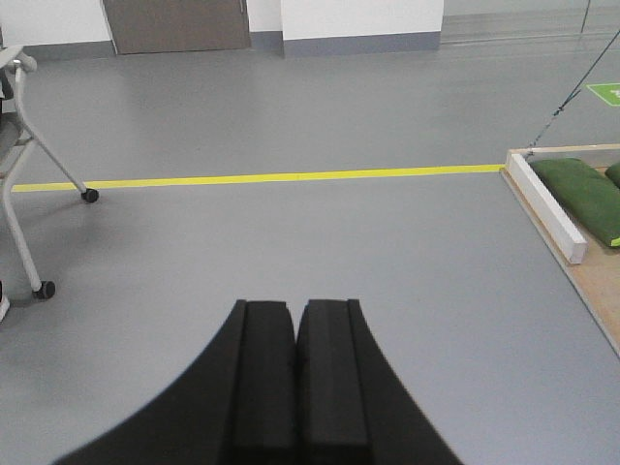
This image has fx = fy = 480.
Point <282, 387> has a depth from the camera of 0.10 m.
The camera depth at point <366, 75> is 2.73 m.
Measured in 3D, the distance from point <394, 411> to point <152, 115> is 2.55 m.
The depth of point <152, 115> is 2.47 m.
Point <70, 288> is at a depth of 1.45 m.
Between point <535, 123> and point <394, 411>, the one closer to the camera is point <394, 411>.
Measured point to point, point <70, 288> and point <535, 123> are 1.95 m apart.
Measured from the camera, point <46, 33> is 3.30 m away.
